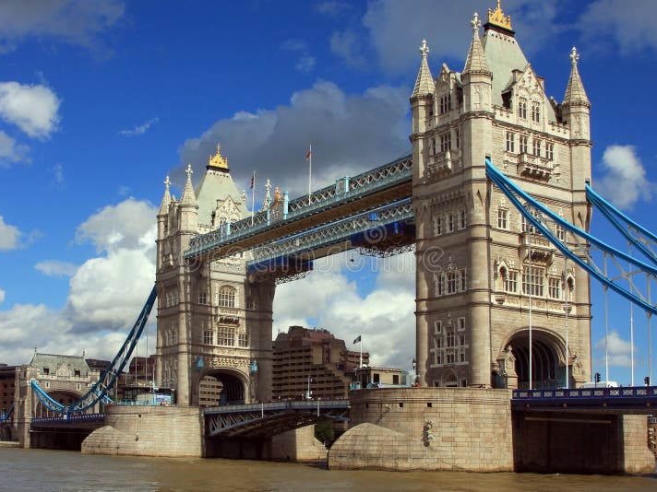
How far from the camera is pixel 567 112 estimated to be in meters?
75.4

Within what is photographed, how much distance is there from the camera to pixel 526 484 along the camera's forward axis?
54.7 m

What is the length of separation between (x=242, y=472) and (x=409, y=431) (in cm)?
1419

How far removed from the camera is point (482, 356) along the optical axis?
2664 inches

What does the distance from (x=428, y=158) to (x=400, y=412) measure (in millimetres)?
19579

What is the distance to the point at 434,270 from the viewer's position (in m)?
72.7

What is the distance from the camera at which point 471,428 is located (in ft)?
204

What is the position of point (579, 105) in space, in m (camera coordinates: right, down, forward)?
(17.90, -10.06, 75.07)

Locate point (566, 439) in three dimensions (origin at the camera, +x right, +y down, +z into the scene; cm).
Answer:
(1518, 1241, 6710)

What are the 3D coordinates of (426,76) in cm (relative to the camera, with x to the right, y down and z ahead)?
(711, -1225, 7589)

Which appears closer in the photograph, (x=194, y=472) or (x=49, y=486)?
(x=49, y=486)

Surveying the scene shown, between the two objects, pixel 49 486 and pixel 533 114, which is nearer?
pixel 49 486

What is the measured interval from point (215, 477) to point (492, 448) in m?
16.9

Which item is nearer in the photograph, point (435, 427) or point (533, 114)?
point (435, 427)

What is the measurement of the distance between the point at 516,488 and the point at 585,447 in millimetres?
17959

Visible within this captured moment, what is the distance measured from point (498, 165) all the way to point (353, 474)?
2374 cm

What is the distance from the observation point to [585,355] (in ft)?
234

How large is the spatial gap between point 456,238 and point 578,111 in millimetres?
13576

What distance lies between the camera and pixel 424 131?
74514 millimetres

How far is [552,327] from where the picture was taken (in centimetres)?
7148

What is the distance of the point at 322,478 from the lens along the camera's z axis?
5956cm
